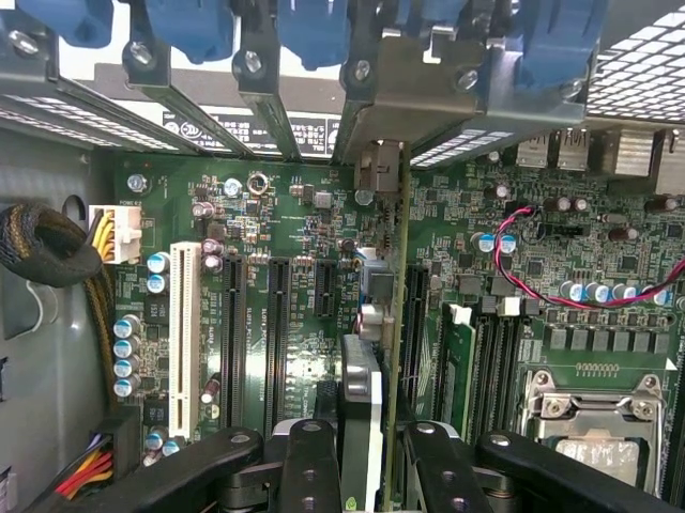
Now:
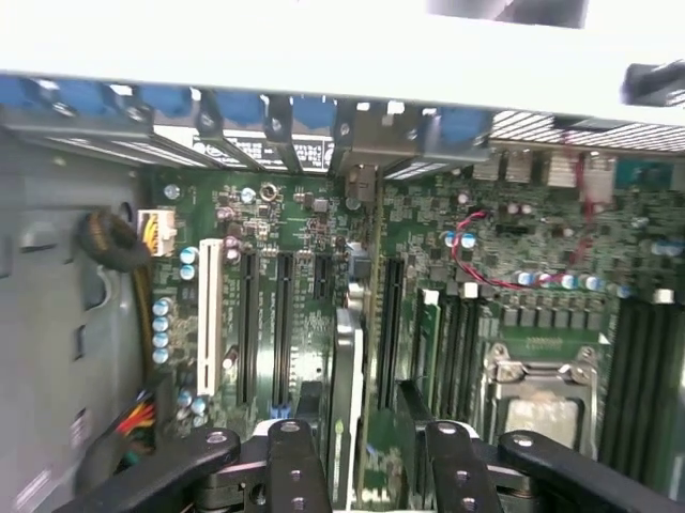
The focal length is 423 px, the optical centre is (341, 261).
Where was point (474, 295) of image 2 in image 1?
[516, 312]
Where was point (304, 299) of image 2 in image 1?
[303, 317]
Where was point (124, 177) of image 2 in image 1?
[72, 163]
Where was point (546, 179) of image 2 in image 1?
[612, 165]
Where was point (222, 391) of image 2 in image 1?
[200, 431]
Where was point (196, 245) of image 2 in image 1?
[166, 249]
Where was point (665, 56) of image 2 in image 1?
out of view
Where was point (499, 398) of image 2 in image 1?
[542, 437]
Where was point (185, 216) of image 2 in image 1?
[154, 213]
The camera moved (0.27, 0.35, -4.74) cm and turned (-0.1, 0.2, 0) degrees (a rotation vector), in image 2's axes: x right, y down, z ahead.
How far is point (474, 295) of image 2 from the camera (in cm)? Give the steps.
Match in image 1: (516, 312)
Lens distortion: small
With the camera's turn undone = (516, 312) rotated by (0.1, -0.2, 0) degrees = (514, 311)
Disparity in x = 514 - 474 = 40 px
Pixels from centre = 514 - 341 = 173 px
Depth = (focal length * move right - pixels from centre * move ahead) / disparity = (423 * 0.27 - 173 * (-4.74)) / 40 = (114.21 - (-820.02)) / 40 = 934.23 / 40 = 23.4 cm
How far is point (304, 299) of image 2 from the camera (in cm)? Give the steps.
Match in image 1: (303, 317)
Lens distortion: small
With the camera's turn undone = (303, 317) rotated by (0.1, -0.2, 0) degrees = (302, 316)
Disparity in y = 316 - 299 = 17 px
Pixels from centre = 316 - 261 = 55 px
Depth = (focal length * move down - pixels from centre * move ahead) / disparity = (423 * 0.35 - 55 * (-4.74)) / 17 = (148.05 - (-260.7)) / 17 = 408.75 / 17 = 24.0 cm
